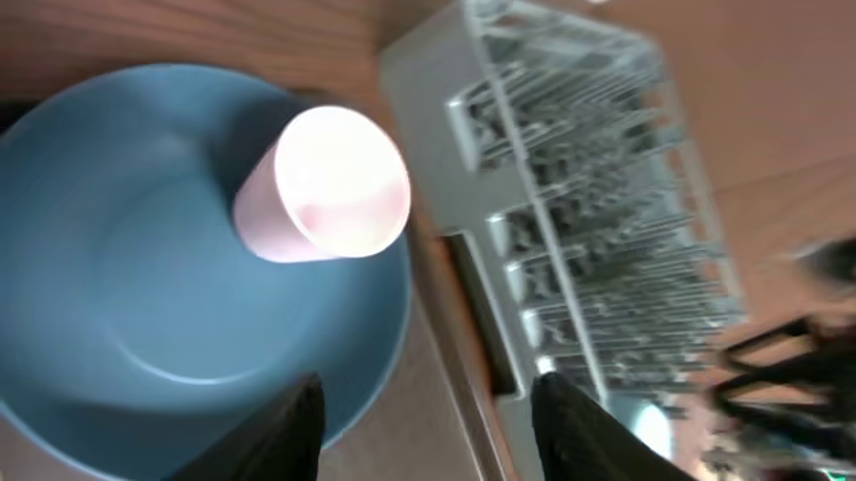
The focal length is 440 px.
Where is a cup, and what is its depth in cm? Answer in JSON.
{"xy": [323, 201], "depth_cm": 25.6}
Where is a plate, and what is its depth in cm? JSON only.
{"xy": [162, 328], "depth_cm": 22.2}
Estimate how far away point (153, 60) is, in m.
0.253
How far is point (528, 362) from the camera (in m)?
0.352
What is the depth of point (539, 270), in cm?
33.6
